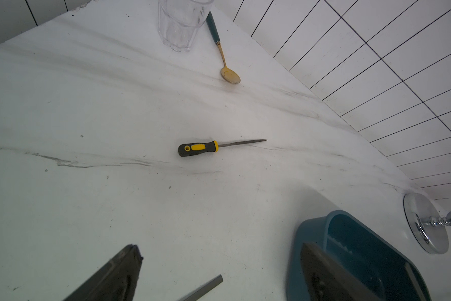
<question>What is the remaining forward travel for the fingers to reach the gold spoon at <229, 75> in millimetres?</question>
<answer>300 millimetres or so.</answer>
<question>From the gripper's perspective, how far above or below its aim is the gold spoon at <229, 75> in millimetres?</question>
<answer>Nudge it 63 millimetres up.</answer>
<question>Is the gold spoon at <229, 75> positioned to the left or right of the gripper in this frame?</question>
<answer>Right!</answer>
